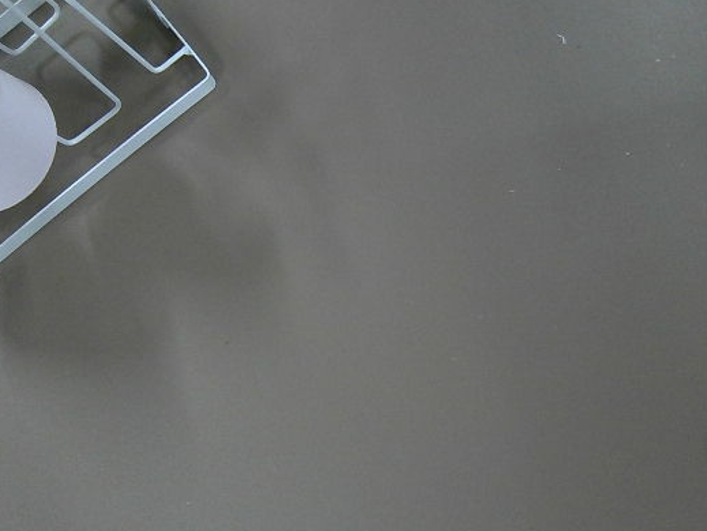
nearest pick (the surface at (34, 127), the surface at (78, 451))	the surface at (34, 127)
depth of the surface at (425, 67)	40.8 centimeters
camera range to the surface at (181, 513)	37.4 centimeters
